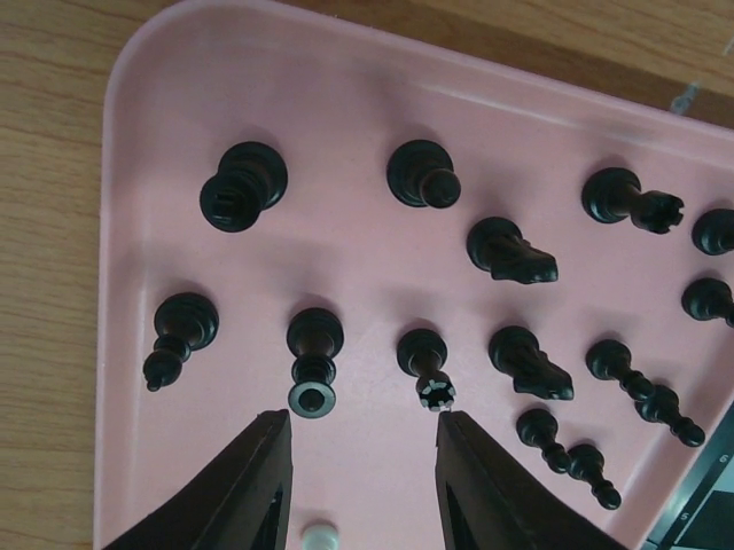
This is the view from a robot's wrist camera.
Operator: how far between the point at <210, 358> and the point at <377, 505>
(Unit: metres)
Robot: Looks like 0.094 metres.
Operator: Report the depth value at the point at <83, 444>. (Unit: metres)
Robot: About 0.164 metres from the camera.
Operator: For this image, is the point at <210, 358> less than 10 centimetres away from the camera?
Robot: No.
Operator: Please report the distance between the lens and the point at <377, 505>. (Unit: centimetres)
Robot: About 18.5 centimetres from the camera.
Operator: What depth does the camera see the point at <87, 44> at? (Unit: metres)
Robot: The depth is 0.117 metres.
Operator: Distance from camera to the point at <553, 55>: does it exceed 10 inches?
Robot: No.
